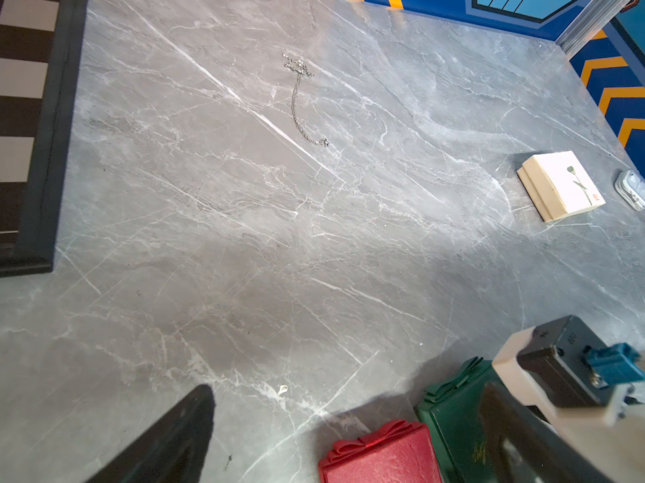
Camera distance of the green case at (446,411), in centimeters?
22.2
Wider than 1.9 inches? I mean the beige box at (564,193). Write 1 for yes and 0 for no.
1
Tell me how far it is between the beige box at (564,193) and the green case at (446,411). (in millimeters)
320
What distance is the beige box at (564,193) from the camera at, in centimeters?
37.2
